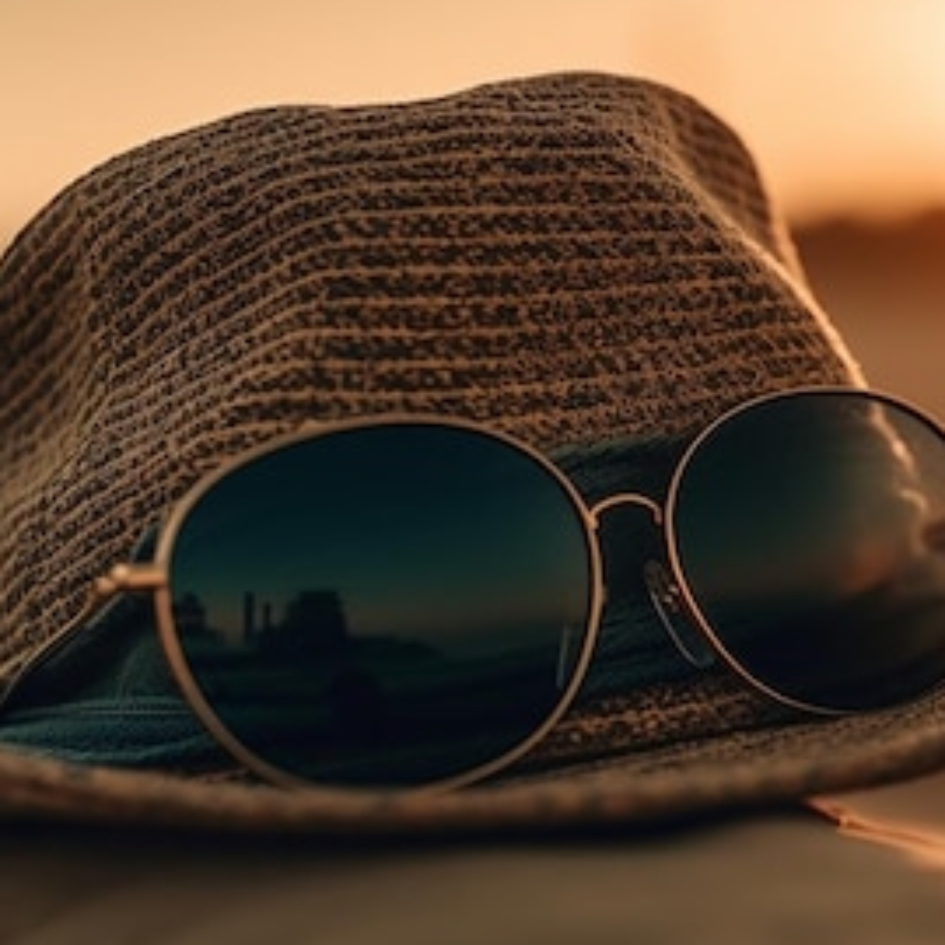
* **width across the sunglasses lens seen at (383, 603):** 5.4 centimetres.
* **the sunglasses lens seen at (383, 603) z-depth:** 53.3 centimetres.
